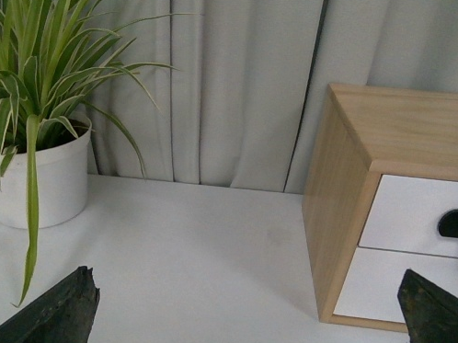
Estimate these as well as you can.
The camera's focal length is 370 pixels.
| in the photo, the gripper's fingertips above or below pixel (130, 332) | Above. |
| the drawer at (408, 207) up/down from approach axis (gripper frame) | Down 9 centimeters. |
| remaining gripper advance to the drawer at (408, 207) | 21 centimeters. |
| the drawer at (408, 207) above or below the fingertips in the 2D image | Above. |
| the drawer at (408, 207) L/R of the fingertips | Right. |
